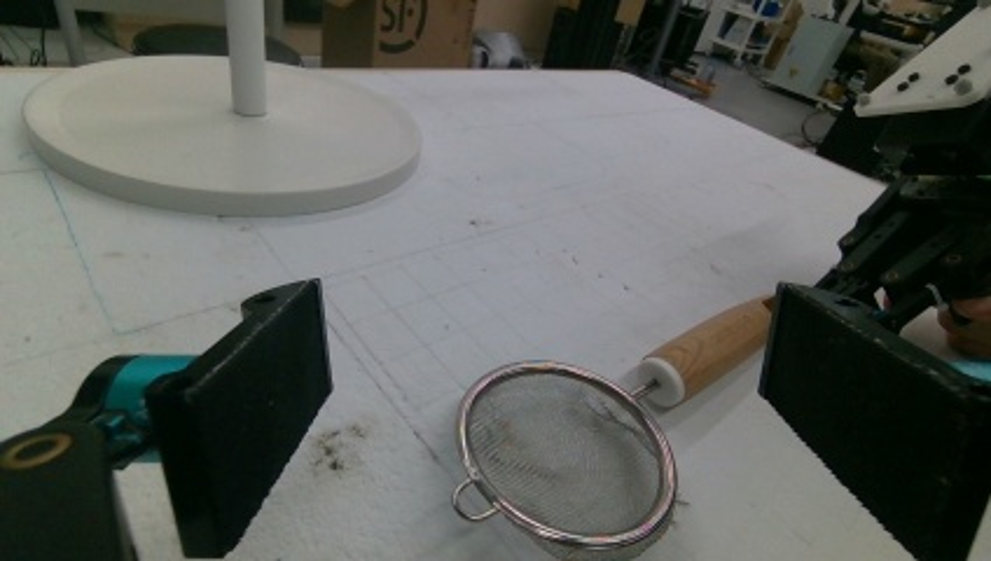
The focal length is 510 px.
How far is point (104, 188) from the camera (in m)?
0.23
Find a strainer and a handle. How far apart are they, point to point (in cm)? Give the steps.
Strainer: at (562, 442), depth ≈ 17.7 cm
Handle: at (707, 351), depth ≈ 20.6 cm
Offset across the image ≈ 6.9 cm
Depth offset = 20.6 - 17.7 = 2.9 cm
Distance = √(offset across the image² + depth offset²) = √(6.9² + 2.9²) = 7.5 cm
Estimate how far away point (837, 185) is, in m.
0.51
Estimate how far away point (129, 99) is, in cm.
28.6
